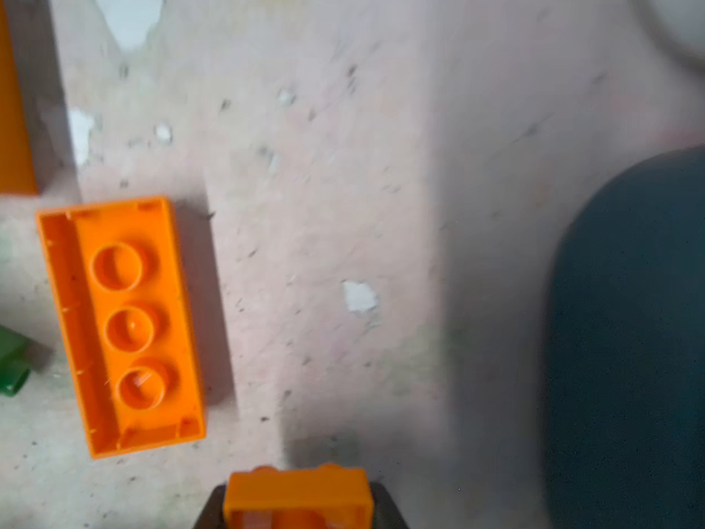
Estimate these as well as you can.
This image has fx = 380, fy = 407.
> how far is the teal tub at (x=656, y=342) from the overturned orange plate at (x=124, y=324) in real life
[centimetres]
Approximately 13.2 centimetres.
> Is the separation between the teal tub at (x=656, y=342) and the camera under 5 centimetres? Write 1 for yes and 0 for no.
0
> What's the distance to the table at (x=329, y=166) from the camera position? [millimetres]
I'd say 116 millimetres.
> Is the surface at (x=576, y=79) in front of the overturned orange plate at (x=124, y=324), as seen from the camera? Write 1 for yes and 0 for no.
0
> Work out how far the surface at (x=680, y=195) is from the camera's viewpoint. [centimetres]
The surface at (x=680, y=195) sits about 10.6 centimetres away.
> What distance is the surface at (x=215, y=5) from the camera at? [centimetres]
Estimated at 10.2 centimetres.
